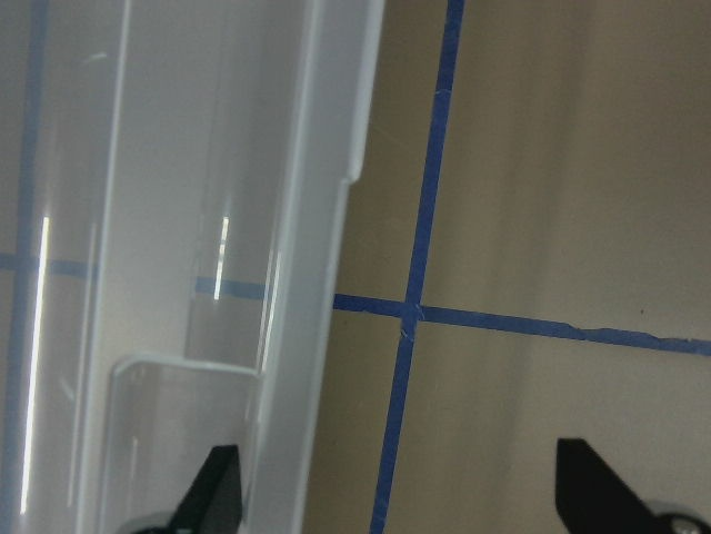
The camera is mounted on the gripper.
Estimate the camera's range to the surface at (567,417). 34 centimeters
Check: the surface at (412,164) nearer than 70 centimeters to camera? yes
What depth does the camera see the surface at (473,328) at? 33 centimeters
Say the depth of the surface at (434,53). 31 centimeters
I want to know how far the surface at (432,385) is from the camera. 33 centimeters
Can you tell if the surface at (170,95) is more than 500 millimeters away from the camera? no
